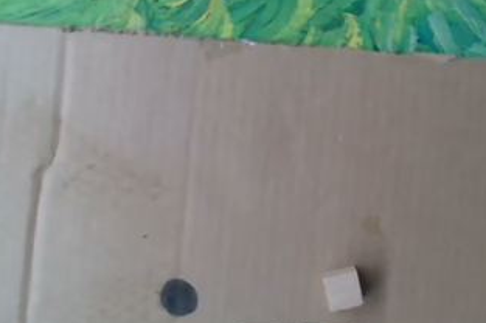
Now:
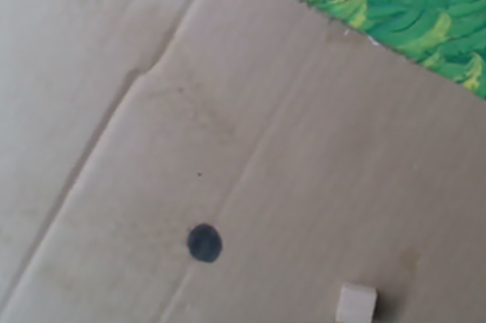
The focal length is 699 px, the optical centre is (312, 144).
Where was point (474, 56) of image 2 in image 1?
[346, 16]
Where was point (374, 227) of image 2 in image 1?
[326, 210]
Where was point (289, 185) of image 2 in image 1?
[232, 208]
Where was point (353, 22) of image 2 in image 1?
[223, 34]
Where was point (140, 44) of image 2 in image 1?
[32, 141]
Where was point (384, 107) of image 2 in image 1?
[285, 98]
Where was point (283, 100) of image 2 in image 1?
[190, 132]
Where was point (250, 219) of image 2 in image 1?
[210, 255]
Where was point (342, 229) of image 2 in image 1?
[298, 225]
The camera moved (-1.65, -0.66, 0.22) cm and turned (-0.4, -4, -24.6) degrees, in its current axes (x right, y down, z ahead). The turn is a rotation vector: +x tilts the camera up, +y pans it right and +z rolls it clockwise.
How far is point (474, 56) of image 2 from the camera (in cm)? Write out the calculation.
Match in image 1: (346, 16)
Lens distortion: small
Without the rotation = (346, 16) rotated by (0.4, 4, 24.6) degrees = (446, 46)
Shift in x = 446 − 474 = -28 px
Pixels from centre = 446 − 312 = 134 px
Depth = (focal length × move right − pixels from centre × move ahead) / shift = (699 × (-1.65) − 134 × 0.22) / (-28) = (-1153.35 − 29.48) / (-28) = -1182.83 / (-28) = 42.2 cm
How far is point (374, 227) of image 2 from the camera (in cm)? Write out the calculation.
Match in image 1: (326, 210)
Lens distortion: small
Without the rotation = (326, 210) rotated by (0.4, 4, 24.6) degrees = (346, 216)
Shift in x = 346 − 374 = -28 px
Pixels from centre = 346 − 312 = 34 px
Depth = (focal length × move right − pixels from centre × move ahead) / shift = (699 × (-1.65) − 34 × 0.22) / (-28) = (-1153.35 − 7.48) / (-28) = -1160.83 / (-28) = 41.5 cm
